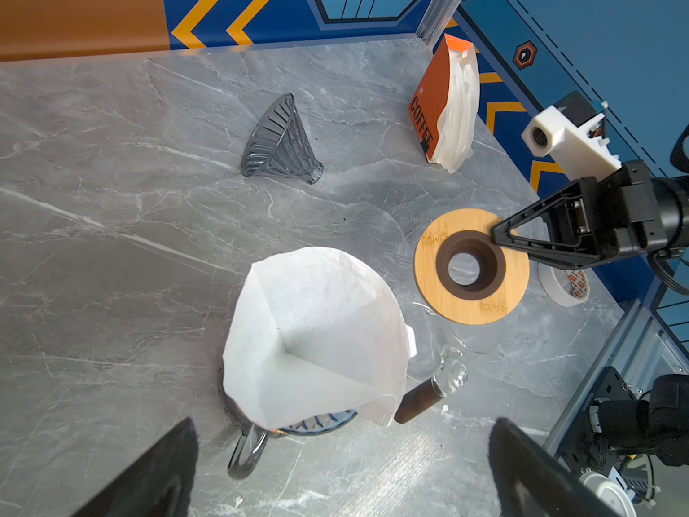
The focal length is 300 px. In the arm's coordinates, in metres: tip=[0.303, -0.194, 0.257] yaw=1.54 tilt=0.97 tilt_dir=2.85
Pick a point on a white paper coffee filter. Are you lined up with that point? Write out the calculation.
White paper coffee filter: pixel (318, 345)
Where the gripper would land, going straight down: (299, 433)
Error right in the picture ≈ 0.026 m
Error up in the picture ≈ 0.054 m
Picture right, in the arm's axes = (cos(yaw), sin(yaw)) = (cos(1.54), sin(1.54)) = (0.031, 1.000)
Picture up, in the arm's axes = (-sin(yaw), cos(yaw)) = (-1.000, 0.031)
Move = error right · picture right + error up · picture up = 0.026 · (0.031, 1.000) + 0.054 · (-1.000, 0.031) = (-0.053, 0.028) m
Target = tip + move = (0.303, -0.194) + (-0.053, 0.028) = (0.250, -0.166) m
Length of the move = √((-0.053)² + 0.028²) = 0.060 m
Lined up (within 0.02 m)? 0.060 ≥ 0.02, so no
